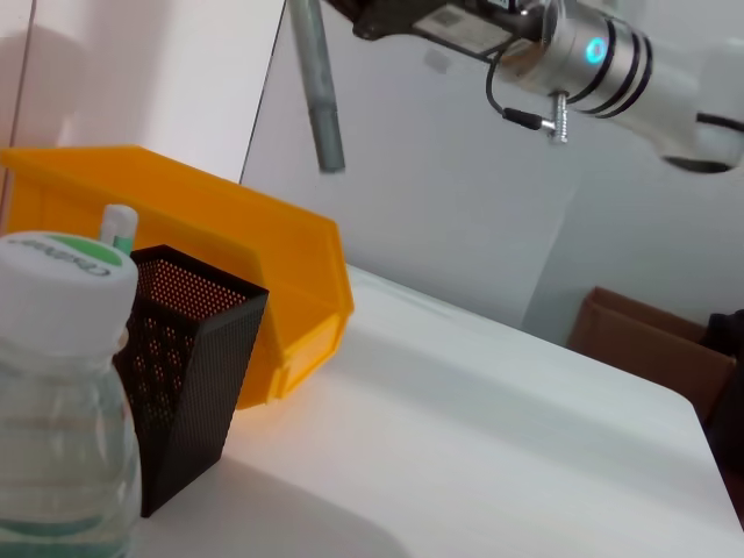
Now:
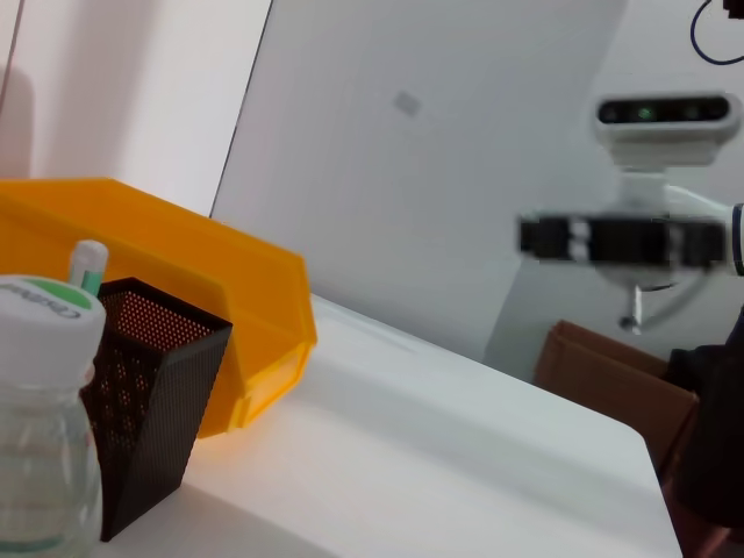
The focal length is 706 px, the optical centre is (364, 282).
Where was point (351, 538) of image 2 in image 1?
[396, 510]
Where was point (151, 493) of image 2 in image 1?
[191, 466]
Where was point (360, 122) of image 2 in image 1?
[391, 83]
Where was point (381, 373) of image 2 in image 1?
[419, 342]
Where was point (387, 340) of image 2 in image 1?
[423, 308]
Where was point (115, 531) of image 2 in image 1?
[155, 507]
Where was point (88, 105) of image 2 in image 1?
[113, 70]
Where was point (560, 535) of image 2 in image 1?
[612, 505]
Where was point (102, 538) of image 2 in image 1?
[143, 515]
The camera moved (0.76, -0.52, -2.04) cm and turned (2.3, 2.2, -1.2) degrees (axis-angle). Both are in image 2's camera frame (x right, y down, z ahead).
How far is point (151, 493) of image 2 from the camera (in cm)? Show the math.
Same point in image 1: (191, 466)
Lens distortion: small
Without the rotation = (191, 466) rotated by (-2.3, -2.2, 1.2) degrees = (156, 495)
Parallax in x = 156 - 151 = 5 px, too small to triangulate
Estimated depth ~ 38.6 cm
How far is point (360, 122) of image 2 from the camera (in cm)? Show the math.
Same point in image 1: (391, 83)
Lens distortion: small
Without the rotation = (391, 83) rotated by (-2.3, -2.2, 1.2) degrees = (368, 114)
Parallax in x = 368 - 360 = 8 px, too small to triangulate
Estimated depth ~ 87.9 cm
